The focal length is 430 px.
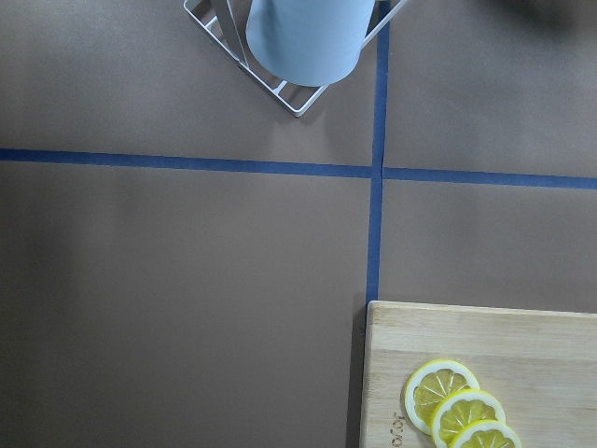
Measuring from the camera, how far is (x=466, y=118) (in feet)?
1.189

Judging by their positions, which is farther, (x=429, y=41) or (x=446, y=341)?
(x=429, y=41)

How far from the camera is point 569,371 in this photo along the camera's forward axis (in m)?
0.339

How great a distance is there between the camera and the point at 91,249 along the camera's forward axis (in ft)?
1.170

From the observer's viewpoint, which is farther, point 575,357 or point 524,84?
point 524,84

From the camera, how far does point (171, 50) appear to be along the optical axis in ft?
1.196

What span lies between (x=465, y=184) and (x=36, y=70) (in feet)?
1.220

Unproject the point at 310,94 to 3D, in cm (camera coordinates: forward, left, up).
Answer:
(36.2, -0.9, 11.0)

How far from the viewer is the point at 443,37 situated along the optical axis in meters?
0.365

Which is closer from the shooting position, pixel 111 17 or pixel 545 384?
pixel 545 384

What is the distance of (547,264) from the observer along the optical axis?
35.7 cm

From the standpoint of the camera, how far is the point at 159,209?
35.8 cm

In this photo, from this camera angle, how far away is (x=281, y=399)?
351 mm

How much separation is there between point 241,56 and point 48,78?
167 mm

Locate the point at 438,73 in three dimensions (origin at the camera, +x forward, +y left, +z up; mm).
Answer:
(364, -117, 129)

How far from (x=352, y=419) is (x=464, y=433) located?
3.34 inches

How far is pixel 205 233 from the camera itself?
357 mm

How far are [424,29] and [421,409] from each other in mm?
309

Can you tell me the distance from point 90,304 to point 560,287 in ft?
1.265

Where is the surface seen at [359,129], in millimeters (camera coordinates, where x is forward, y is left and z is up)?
(362, -51, 81)

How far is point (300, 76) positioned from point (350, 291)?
0.177 m
